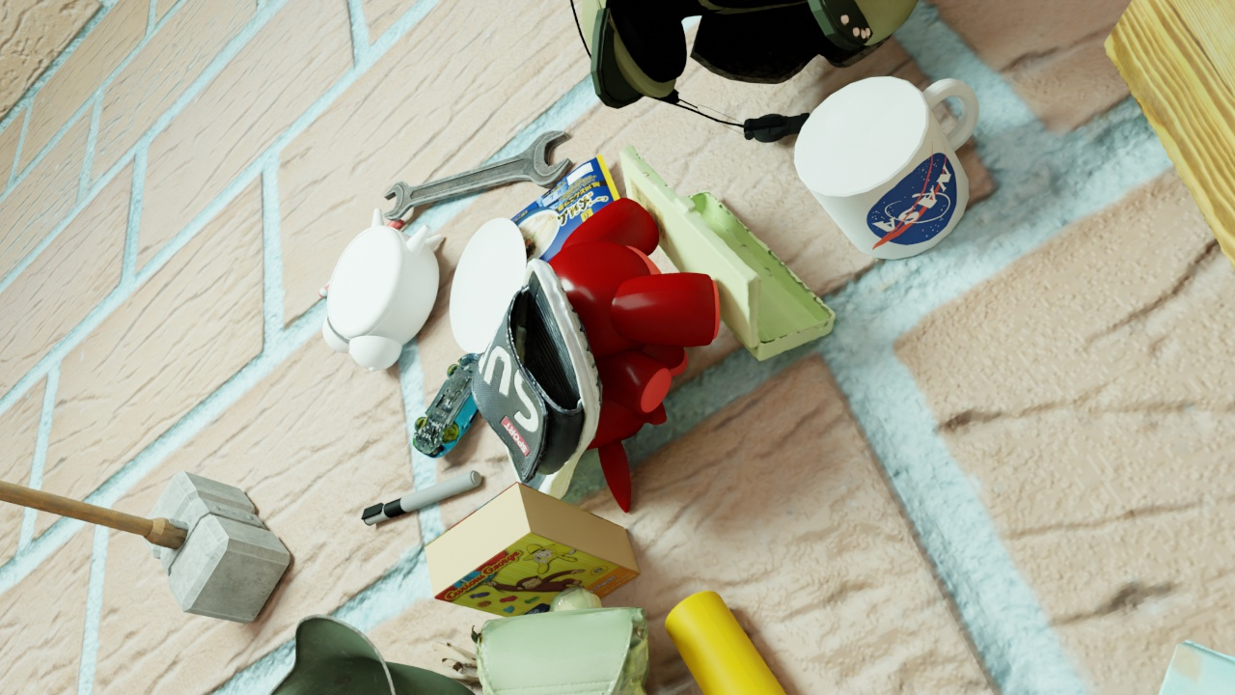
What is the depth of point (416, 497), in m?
0.808
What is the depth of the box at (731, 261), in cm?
66.2
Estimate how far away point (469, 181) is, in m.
0.960
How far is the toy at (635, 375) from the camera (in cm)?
67.3
